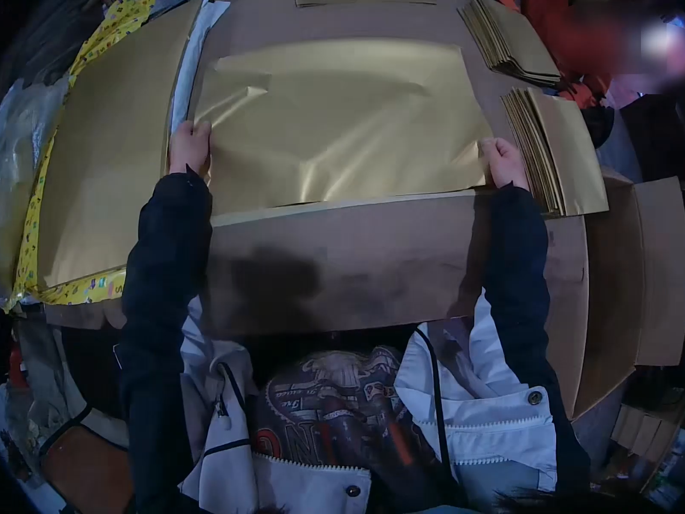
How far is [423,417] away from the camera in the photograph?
18.0 centimetres

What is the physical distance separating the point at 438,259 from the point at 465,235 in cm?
5.9

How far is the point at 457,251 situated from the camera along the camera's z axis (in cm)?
37.6

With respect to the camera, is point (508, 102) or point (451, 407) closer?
point (451, 407)

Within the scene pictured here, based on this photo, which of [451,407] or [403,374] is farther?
[403,374]

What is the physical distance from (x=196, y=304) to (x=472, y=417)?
306 mm

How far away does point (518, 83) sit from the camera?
14.56 inches

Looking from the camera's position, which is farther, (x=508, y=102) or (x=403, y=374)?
(x=508, y=102)

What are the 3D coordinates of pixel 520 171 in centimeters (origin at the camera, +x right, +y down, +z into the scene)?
(25.9, -12.6, 30.4)

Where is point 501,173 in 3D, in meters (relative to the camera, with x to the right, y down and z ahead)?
(0.230, -0.123, 0.320)

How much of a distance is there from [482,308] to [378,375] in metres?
0.173

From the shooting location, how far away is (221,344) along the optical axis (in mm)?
362

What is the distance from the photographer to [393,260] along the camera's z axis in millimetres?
373

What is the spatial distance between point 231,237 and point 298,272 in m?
0.114

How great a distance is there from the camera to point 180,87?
341 mm

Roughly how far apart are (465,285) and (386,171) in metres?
0.210

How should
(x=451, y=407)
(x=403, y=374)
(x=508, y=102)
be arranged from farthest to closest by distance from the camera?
1. (x=508, y=102)
2. (x=403, y=374)
3. (x=451, y=407)

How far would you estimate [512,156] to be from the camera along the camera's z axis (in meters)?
0.310

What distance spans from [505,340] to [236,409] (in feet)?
0.973

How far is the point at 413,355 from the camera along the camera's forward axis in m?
0.275

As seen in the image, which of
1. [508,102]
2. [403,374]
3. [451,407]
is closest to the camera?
[451,407]

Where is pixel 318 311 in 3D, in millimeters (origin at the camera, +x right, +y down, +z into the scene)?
(-35, 77, 369)

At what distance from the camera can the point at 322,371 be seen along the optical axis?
0.887 ft
